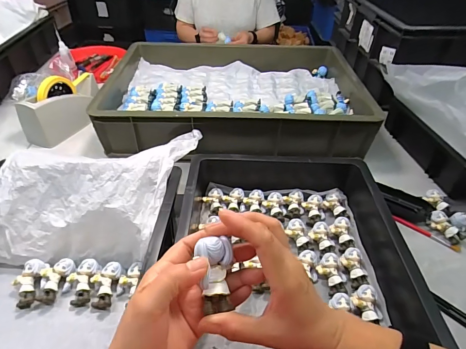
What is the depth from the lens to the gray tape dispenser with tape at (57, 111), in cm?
73.3
